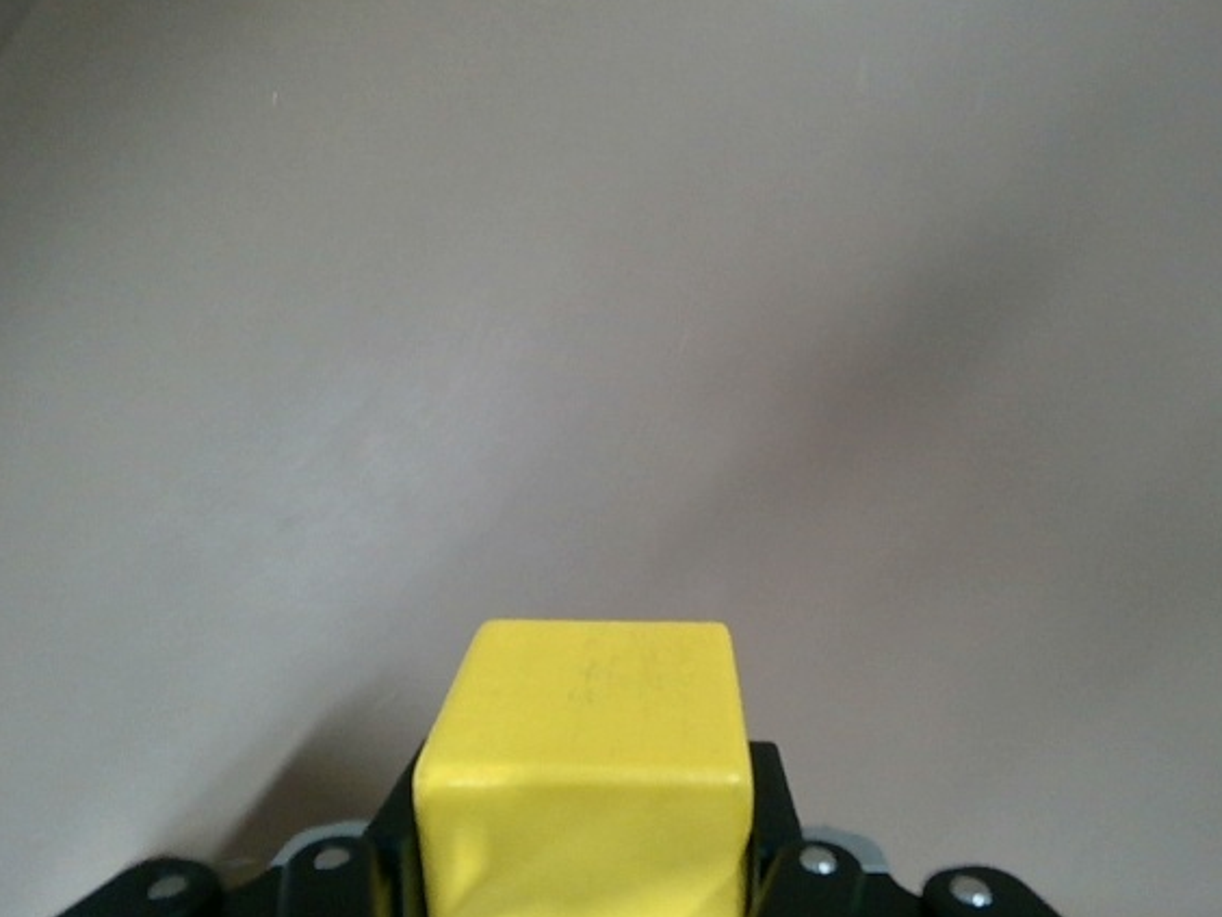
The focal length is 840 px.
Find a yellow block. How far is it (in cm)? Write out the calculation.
Pixel: (583, 770)
Edges: (417, 809), (750, 809)
Apparent size = 750 − 417 = 333 px
Physical size ≈ 4.7 cm
Distance from the camera = focal length × physical size / apparent size = 840 × 4.7 / 333 = 11.9 cm
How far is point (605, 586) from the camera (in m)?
0.495
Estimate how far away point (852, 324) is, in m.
0.477
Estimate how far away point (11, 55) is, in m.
0.434
